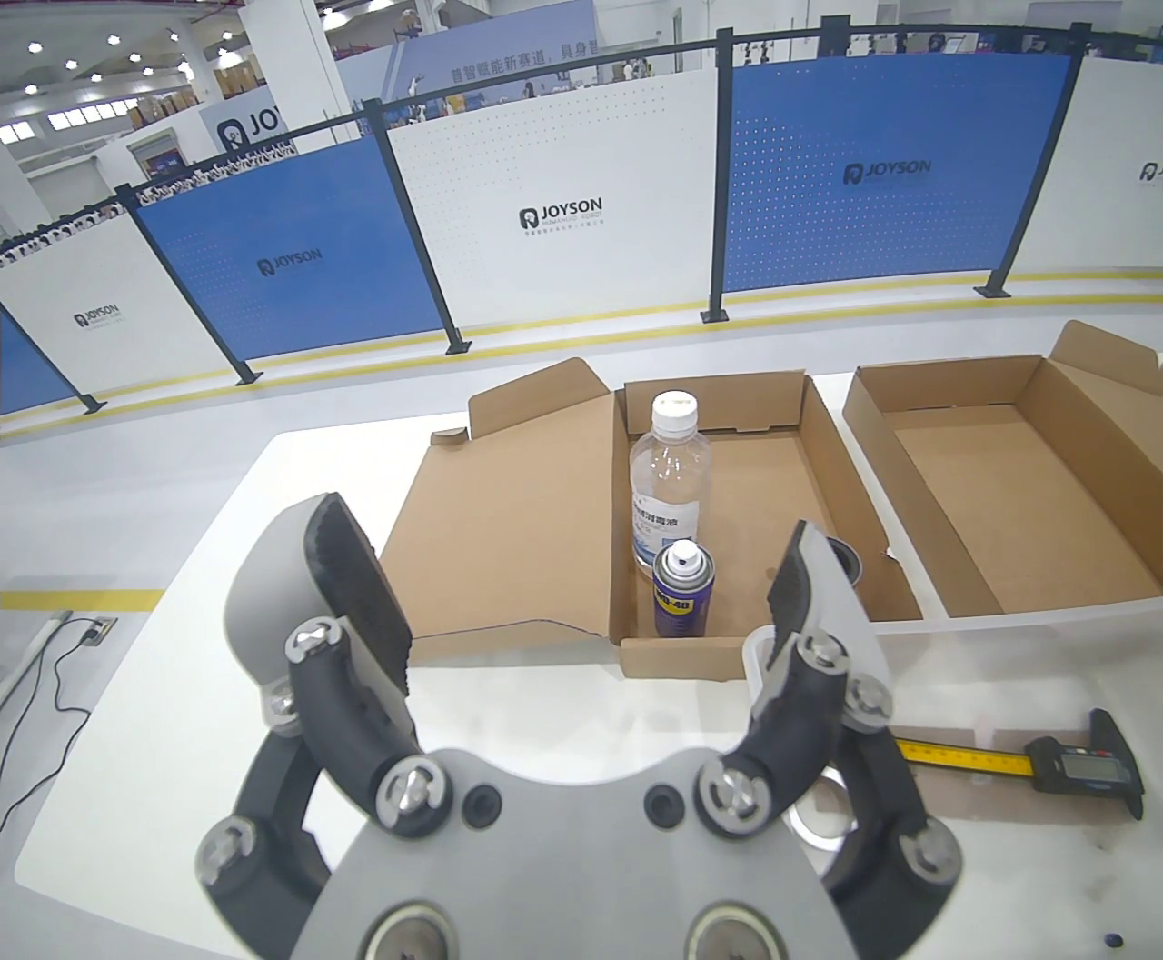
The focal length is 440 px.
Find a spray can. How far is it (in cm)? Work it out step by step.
Location: (684, 568)
Edges: (653, 588), (711, 588)
Apparent size = 711 - 653 = 58 px
True size: about 4.0 cm
Distance from the camera = focal length * true size / apparent size = 440 * 4.0 / 58 = 30.3 cm
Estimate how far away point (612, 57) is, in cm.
170.3
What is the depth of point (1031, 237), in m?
1.96
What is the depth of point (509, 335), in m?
2.50
